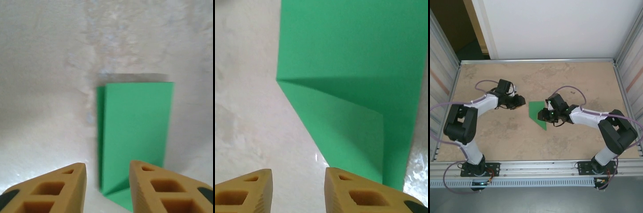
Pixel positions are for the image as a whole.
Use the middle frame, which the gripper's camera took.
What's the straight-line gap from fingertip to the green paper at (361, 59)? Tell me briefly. 7.7 centimetres from the fingertips.
